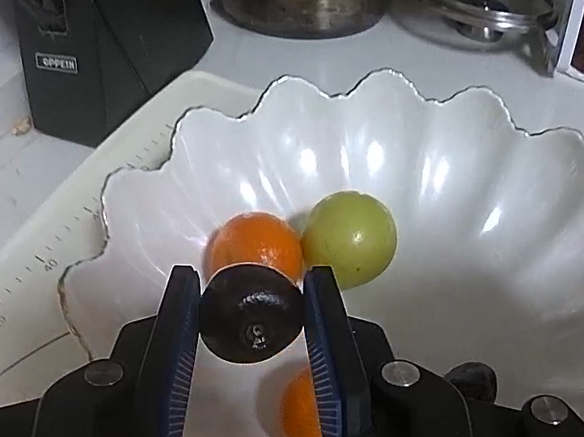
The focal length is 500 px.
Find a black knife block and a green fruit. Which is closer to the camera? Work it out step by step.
Black knife block: pixel (133, 30), depth: about 35.1 cm
Green fruit: pixel (348, 234), depth: about 23.1 cm
Compare the depths: 23.1 < 35.1
Answer: green fruit
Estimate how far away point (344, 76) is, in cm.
44.1
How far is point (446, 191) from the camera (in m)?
0.289
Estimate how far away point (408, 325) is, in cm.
23.5
